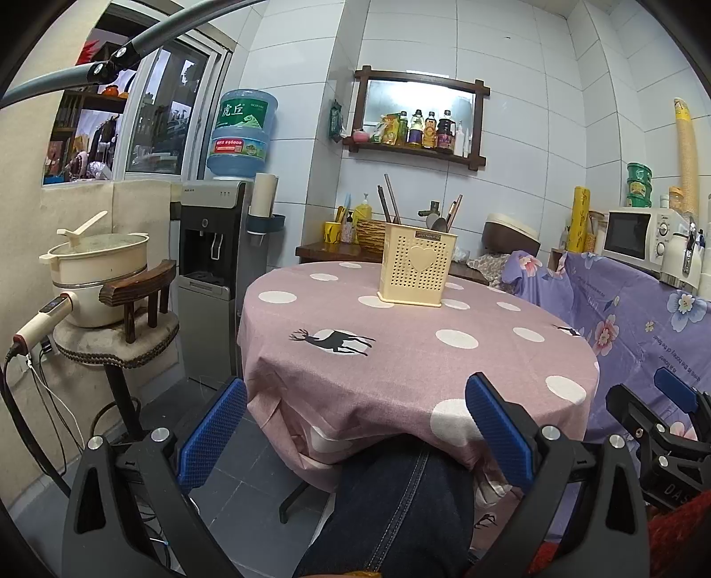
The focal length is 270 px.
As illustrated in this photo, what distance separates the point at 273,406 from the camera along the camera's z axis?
0.330m

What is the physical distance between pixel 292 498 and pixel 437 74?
203.9cm

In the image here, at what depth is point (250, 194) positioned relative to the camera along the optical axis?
36.59 inches

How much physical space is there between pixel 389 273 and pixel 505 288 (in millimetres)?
659

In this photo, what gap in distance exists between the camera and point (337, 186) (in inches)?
56.39

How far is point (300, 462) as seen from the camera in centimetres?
31.8

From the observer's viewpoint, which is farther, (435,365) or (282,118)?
(282,118)

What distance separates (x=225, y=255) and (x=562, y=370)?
1.059 metres

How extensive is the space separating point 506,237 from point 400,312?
36.02 inches

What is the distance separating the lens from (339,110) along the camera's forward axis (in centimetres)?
109.7

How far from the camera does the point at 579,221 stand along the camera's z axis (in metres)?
0.983

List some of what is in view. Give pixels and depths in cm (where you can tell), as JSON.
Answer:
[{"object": "metal spoon", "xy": [438, 222], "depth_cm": 54.7}, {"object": "water dispenser", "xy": [213, 248]}, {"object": "chair", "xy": [133, 311], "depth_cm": 39.8}, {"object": "round pink-clothed table", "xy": [400, 355], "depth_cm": 33.2}, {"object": "electric pot", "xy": [97, 266]}, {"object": "cream perforated utensil holder", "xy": [417, 264], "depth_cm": 51.7}]

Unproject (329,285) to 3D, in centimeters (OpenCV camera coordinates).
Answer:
(-5.9, -3.0, 60.3)

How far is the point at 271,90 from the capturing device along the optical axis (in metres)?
0.974

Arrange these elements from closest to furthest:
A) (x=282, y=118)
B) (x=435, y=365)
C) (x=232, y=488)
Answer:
1. (x=435, y=365)
2. (x=232, y=488)
3. (x=282, y=118)

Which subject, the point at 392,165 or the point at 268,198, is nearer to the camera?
the point at 268,198

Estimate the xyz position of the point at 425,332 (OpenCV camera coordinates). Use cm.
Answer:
(10.8, 5.3, 41.2)

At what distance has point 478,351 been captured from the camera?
36.7cm
